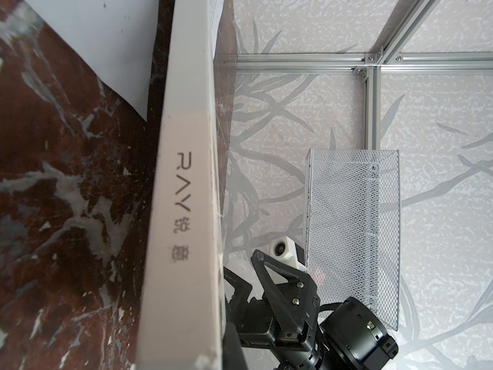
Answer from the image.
Operator: How much higher or lower than the tool line is the paper seen at (107, 28), as seen by the wrist camera?
1. 10.9 centimetres down 2. 10.9 centimetres up
Robot: 2.
Operator: Is the target, the paper seen at (107, 28), left or right of where the fingers are?
1. right 2. left
Robot: 2.
Operator: Tell me whether the jaws would still fall short of the paper seen at (107, 28) once pushed 20 centimetres along their axis.
1. No 2. Yes
Robot: 1.
